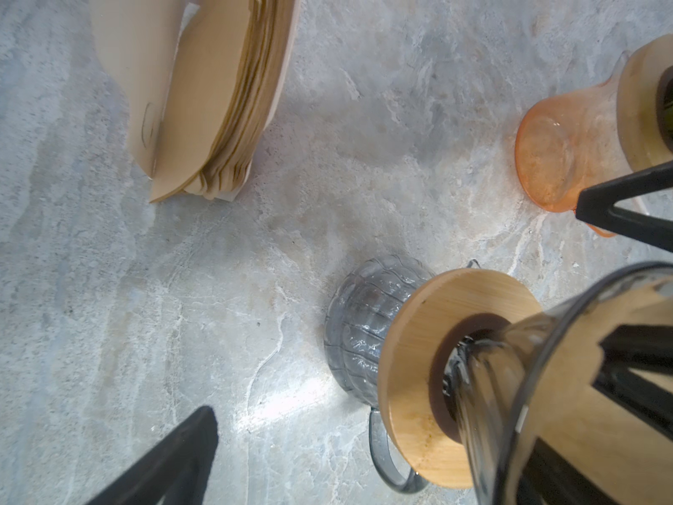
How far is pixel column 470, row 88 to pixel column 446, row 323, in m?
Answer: The Euclidean distance from pixel column 470, row 88 to pixel column 446, row 323 measures 0.23 meters.
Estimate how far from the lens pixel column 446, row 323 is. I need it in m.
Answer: Relative to the camera, pixel column 446, row 323 sits at a depth of 0.13 meters.
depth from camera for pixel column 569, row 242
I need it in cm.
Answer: The depth of pixel column 569, row 242 is 29 centimeters.
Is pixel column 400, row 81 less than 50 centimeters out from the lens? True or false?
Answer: True
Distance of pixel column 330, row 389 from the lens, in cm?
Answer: The estimated depth of pixel column 330, row 389 from the camera is 23 centimeters.
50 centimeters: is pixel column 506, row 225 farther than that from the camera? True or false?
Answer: False
